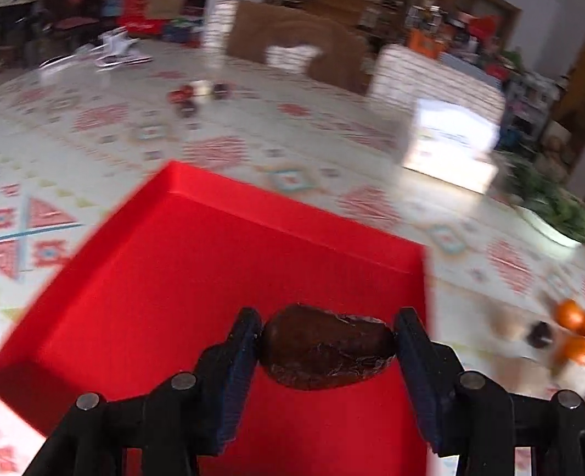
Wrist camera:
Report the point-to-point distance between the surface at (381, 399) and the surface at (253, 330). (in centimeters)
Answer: 12.3
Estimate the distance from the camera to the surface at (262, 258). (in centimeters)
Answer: 25.9
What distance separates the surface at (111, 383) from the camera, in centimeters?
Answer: 15.9
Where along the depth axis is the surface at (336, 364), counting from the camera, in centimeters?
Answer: 10.3
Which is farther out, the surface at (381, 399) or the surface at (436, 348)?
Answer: surface at (381, 399)
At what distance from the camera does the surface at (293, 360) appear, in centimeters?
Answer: 10.6
